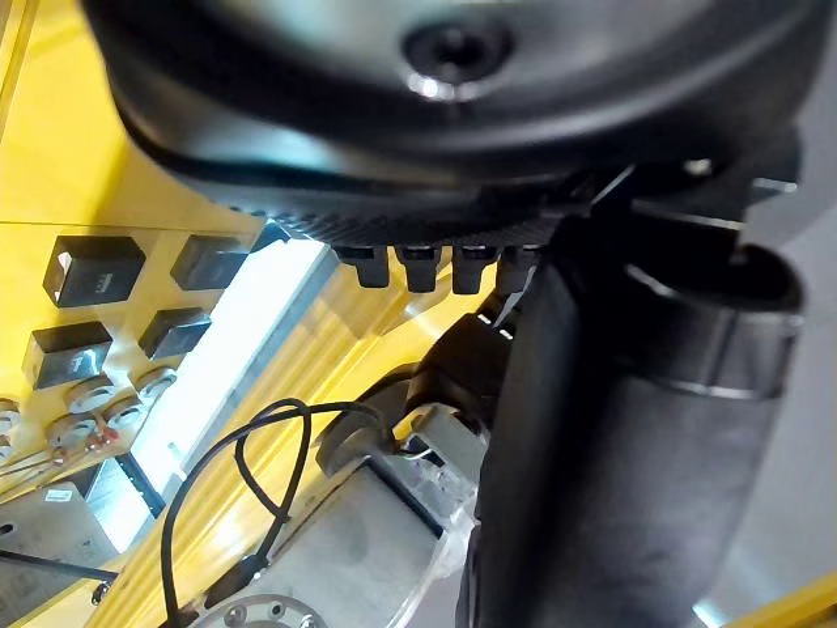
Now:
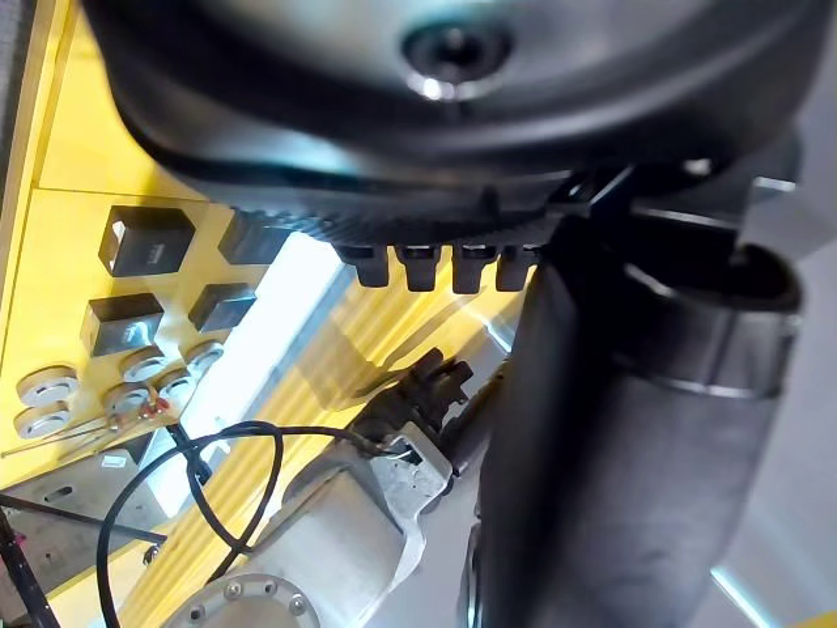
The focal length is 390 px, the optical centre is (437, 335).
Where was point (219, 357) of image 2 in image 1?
[172, 383]
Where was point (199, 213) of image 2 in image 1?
[150, 241]
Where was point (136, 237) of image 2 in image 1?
[83, 267]
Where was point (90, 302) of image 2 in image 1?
[34, 333]
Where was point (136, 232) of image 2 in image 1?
[83, 261]
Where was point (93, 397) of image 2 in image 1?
[36, 430]
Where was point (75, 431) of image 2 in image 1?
[16, 466]
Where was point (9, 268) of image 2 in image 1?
out of view
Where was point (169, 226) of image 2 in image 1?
[118, 255]
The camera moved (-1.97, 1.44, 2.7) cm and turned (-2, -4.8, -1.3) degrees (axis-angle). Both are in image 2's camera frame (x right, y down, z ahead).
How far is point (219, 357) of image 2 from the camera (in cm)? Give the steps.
Same point in image 1: (172, 383)
Lens distortion: small
With the camera's turn undone = (172, 383) rotated by (2, 4.8, 1.3) degrees = (217, 362)
Parallax in y = 362 − 357 = 5 px, too small to triangulate
Estimated depth ≈ 114.7 cm
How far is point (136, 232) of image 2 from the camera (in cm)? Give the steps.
Same point in image 1: (83, 261)
Lens distortion: small
With the camera's turn undone = (83, 261) rotated by (2, 4.8, 1.3) degrees = (138, 245)
Parallax in y = 245 − 232 = 13 px
Pixels from centre = 245 − 335 = -90 px
Depth = (focal length × move down − pixels from centre × move ahead) / parallax = (390 × 1.44 − (-90) × 2.7) / 13 = (561.6 − (-243)) / 13 = 804.6 / 13 = 61.9 cm
